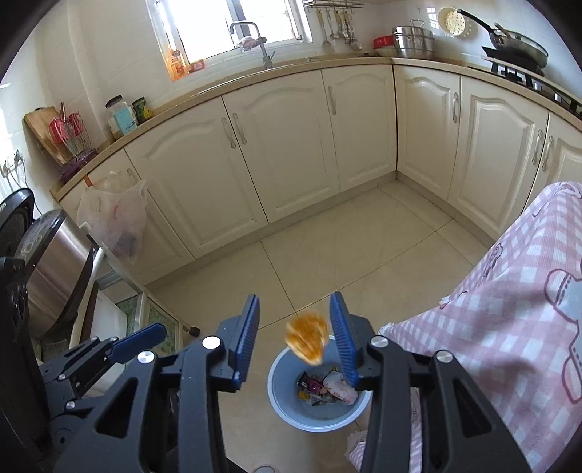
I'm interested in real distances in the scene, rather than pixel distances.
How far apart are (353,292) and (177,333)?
71.7cm

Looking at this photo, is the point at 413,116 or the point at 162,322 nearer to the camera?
the point at 162,322

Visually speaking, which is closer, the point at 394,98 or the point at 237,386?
the point at 237,386

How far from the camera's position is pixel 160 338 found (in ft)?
0.50

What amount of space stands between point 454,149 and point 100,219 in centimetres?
151.9

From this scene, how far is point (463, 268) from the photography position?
0.79 metres

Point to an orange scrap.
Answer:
(305, 340)

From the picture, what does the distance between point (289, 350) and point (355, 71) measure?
112.7cm

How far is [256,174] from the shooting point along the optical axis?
0.95 metres

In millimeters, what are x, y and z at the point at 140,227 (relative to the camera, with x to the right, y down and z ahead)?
(-625, -67, 759)

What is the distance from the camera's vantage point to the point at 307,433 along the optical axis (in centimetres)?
52.8

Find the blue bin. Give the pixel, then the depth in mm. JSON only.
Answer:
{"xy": [279, 397], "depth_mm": 471}

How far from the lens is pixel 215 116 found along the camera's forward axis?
28.13 inches

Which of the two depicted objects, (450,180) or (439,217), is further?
(439,217)

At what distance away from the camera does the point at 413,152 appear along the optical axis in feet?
3.44

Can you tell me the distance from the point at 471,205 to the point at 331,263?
29.76 inches

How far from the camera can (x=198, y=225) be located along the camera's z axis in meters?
0.98

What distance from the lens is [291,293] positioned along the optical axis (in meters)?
0.93

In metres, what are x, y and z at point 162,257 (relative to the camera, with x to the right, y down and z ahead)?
(-0.663, 0.071, 0.994)
